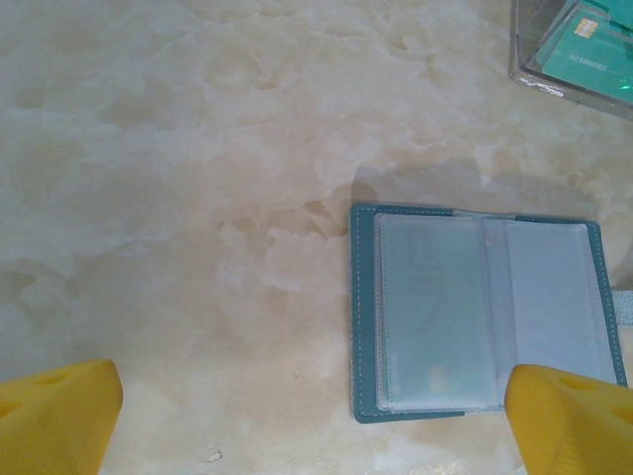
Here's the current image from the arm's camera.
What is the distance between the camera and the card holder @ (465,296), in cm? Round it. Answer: 20 cm
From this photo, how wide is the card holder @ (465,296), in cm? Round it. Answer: 10 cm
